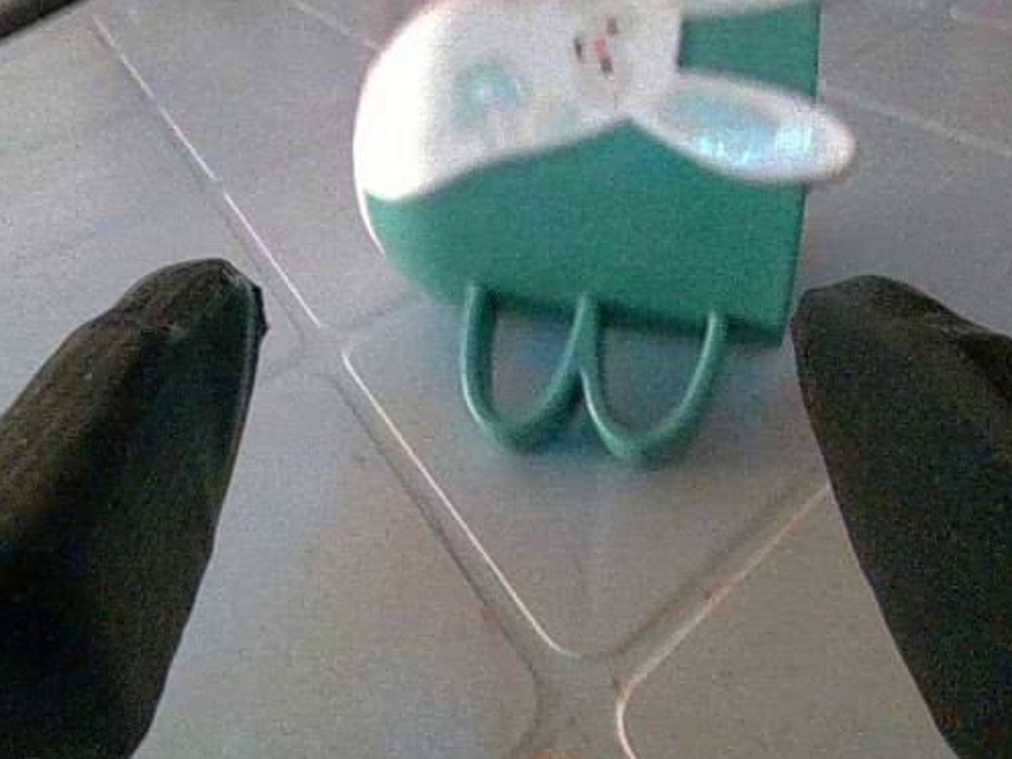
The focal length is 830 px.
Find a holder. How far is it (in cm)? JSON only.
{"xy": [596, 192], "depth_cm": 16.9}
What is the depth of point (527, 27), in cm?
17.4
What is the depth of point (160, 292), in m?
0.087
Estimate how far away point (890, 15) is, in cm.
37.2
